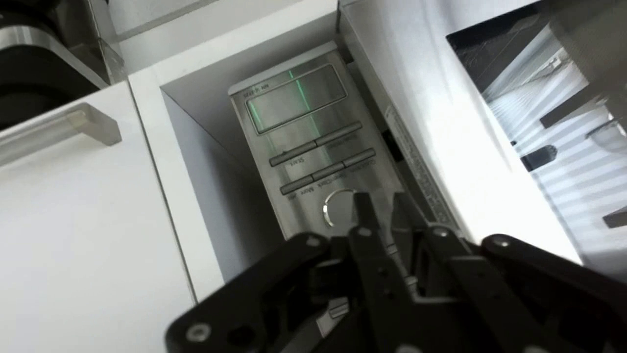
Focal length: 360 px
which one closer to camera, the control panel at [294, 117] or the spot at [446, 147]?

the spot at [446, 147]

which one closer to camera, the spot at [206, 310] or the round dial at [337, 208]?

the spot at [206, 310]

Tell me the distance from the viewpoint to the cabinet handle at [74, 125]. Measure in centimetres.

~21.7 centimetres

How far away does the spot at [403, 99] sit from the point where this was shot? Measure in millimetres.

~210 millimetres

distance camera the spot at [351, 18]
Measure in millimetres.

~225 millimetres

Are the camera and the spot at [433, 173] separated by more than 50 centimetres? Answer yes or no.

no

